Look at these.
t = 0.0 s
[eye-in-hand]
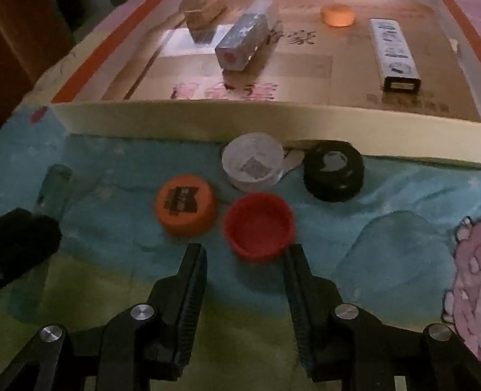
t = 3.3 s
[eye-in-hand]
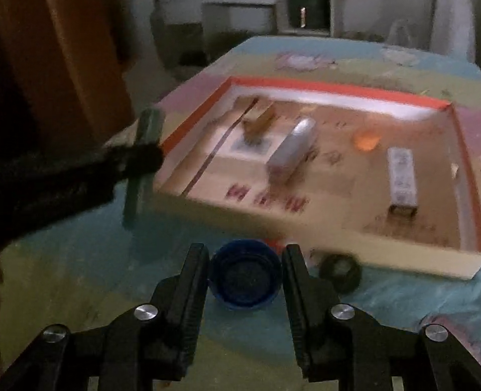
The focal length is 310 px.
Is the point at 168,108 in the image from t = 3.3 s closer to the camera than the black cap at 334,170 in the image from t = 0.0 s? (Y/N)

N.

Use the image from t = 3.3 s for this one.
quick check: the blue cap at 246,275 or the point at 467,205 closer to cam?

The blue cap at 246,275.

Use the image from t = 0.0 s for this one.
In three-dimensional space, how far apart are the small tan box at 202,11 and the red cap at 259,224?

21.0 centimeters.

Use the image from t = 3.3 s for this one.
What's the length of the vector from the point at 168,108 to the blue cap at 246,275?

36.9 centimeters.

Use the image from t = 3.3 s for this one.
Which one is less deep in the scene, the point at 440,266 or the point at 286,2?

The point at 440,266.

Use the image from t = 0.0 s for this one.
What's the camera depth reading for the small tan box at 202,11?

24.3 centimeters.

